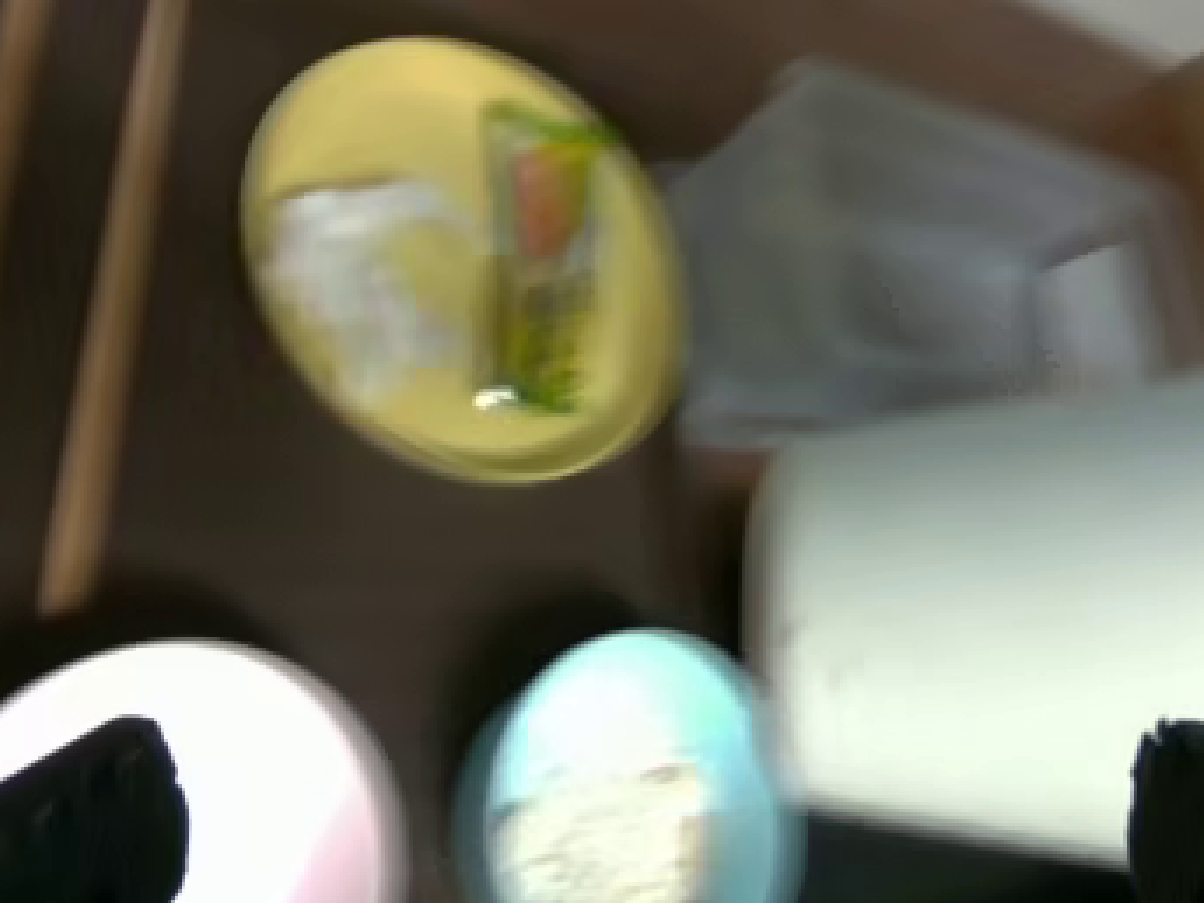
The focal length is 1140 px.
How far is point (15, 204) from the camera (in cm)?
36.0
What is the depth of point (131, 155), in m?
0.389
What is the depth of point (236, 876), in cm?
33.1
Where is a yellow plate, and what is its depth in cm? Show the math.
Location: (379, 117)
Edges: (422, 41), (495, 480)
Span in the image = sqrt((495 - 422)**2 + (480 - 41)**2) = 445 px
Actual span ~ 18.2 cm
Distance from the camera = focal length * actual span / span in the image = 1140 * 18.2 / 445 = 46.6 cm
